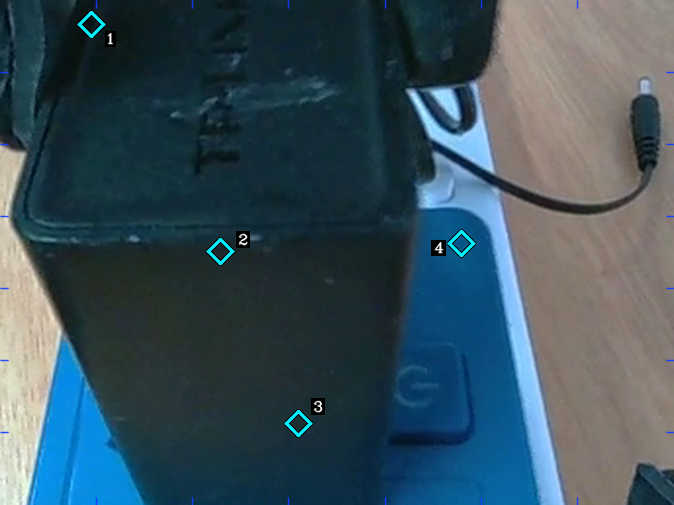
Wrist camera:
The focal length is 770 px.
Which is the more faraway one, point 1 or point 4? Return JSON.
{"estimate": "point 4"}
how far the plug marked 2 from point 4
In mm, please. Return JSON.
{"estimate_mm": 65}
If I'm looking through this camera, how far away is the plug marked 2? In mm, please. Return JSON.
{"estimate_mm": 48}
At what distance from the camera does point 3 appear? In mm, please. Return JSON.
{"estimate_mm": 66}
